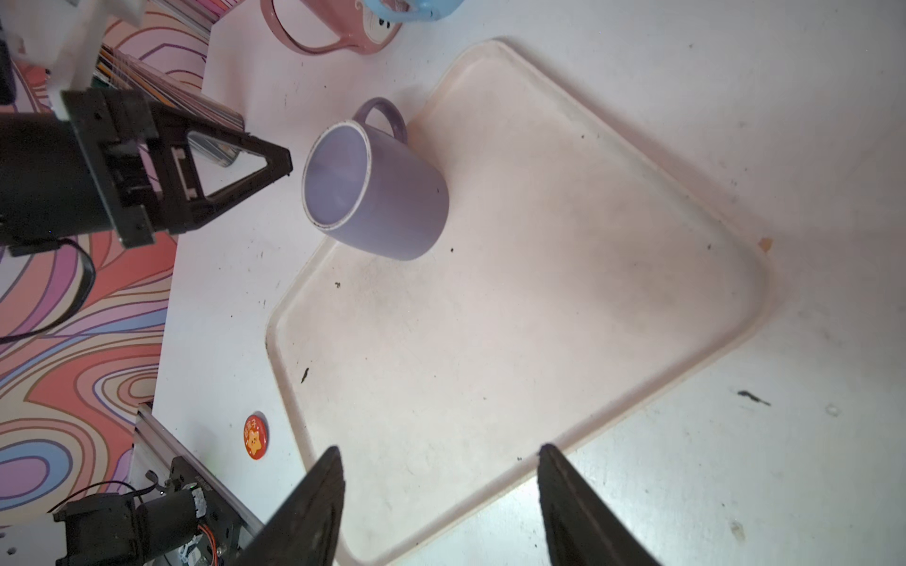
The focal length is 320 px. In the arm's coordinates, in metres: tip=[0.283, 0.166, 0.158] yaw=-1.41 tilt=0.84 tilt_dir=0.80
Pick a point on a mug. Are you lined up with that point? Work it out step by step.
Mug: pixel (387, 196)
Spot straight below the gripper: (546, 394)
Gap right in the image ≈ -0.078 m
Gap up in the image ≈ 0.122 m
Image right, in the arm's axes = (cos(yaw), sin(yaw)) = (cos(-1.41), sin(-1.41)) = (0.160, -0.987)
Image up, in the arm's axes = (-sin(yaw), cos(yaw)) = (0.987, 0.160)
Move = gap right × image right + gap up × image up = -0.078 × (0.160, -0.987) + 0.122 × (0.987, 0.160) = (0.108, 0.097) m
Goal = tip + move = (0.283, 0.166) + (0.108, 0.097) = (0.391, 0.263) m
Length of the move = √(0.108² + 0.097²) = 0.145 m
Lined up (within 0.02 m)? 0.145 ≥ 0.02, so no
